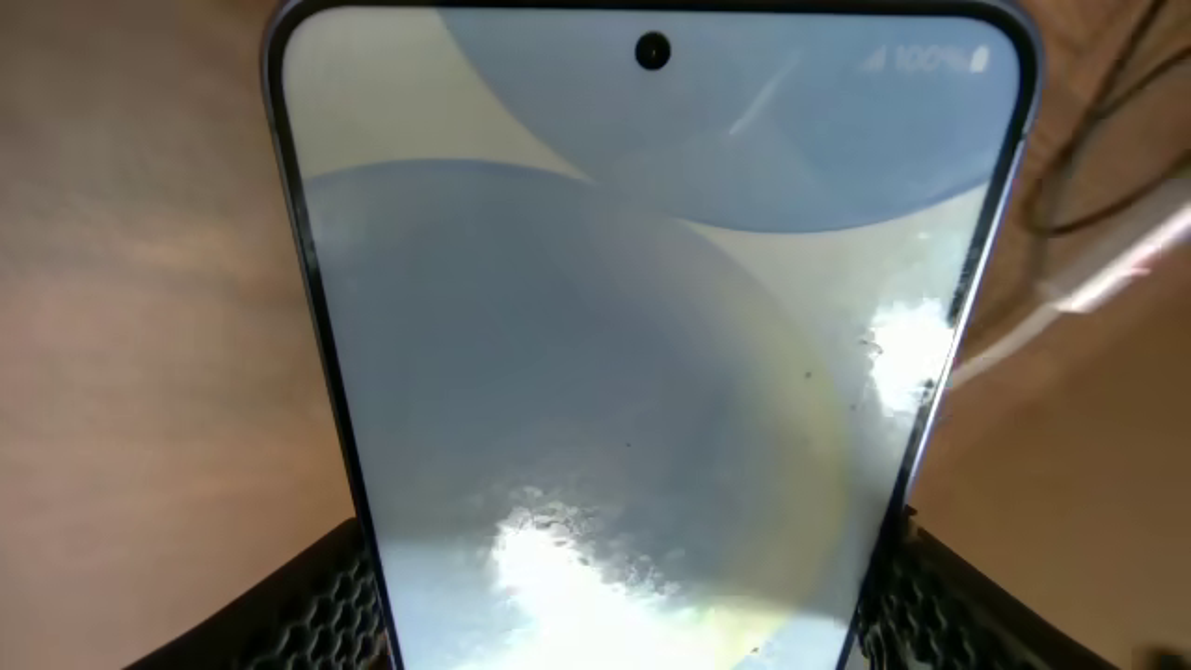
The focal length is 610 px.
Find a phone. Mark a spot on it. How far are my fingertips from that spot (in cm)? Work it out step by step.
Where the fingertips would meet: at (591, 550), depth ≈ 9.5 cm
Phone: at (646, 203), depth ≈ 6.1 cm
Ahead = object depth - fingertip depth = 6.1 - 9.5 = -3.4 cm
Right of the fingertips ≈ 0.6 cm
Down from the fingertips ≈ -4.7 cm
Straight-line distance = sqrt(ahead^2 + right^2 + down^2) = sqrt((-3.4)^2 + 0.6^2 + (-4.7)^2) = 5.8 cm
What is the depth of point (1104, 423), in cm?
75.2
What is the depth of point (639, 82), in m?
0.056
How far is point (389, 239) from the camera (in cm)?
6.3
